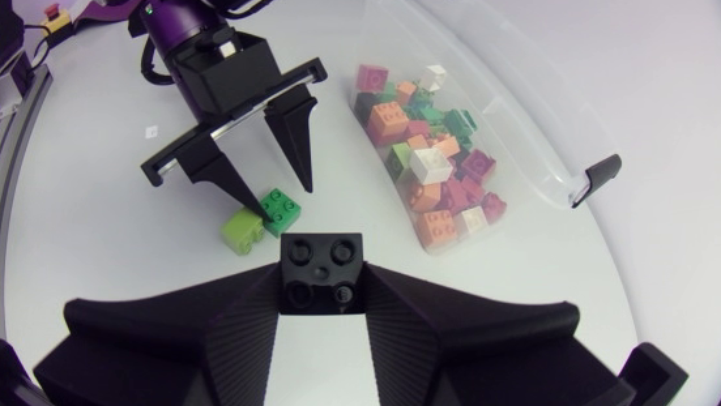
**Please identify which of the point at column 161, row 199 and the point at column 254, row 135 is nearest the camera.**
point at column 161, row 199

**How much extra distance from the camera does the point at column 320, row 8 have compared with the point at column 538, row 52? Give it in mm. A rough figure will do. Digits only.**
264

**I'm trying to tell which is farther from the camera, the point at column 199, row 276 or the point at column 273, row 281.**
point at column 199, row 276

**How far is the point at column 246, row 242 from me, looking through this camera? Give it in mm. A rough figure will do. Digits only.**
231

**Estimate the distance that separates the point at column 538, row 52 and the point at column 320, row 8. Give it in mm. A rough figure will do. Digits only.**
456

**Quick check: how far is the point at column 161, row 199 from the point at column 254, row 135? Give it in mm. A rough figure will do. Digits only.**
126

